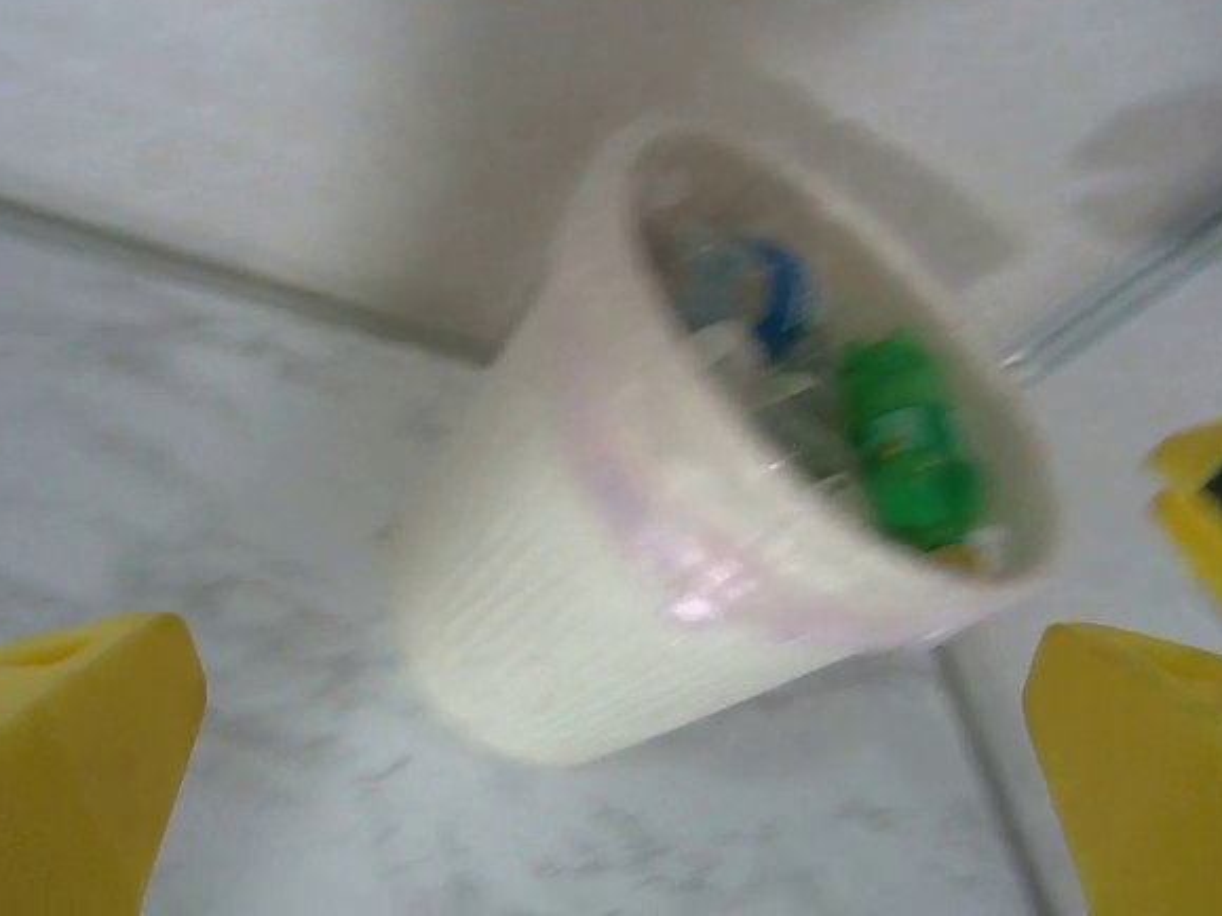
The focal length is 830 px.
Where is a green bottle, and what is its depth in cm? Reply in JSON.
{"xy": [919, 478], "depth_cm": 40.2}
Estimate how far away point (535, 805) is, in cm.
47.9
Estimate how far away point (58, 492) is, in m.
0.431
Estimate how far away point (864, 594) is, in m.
0.289
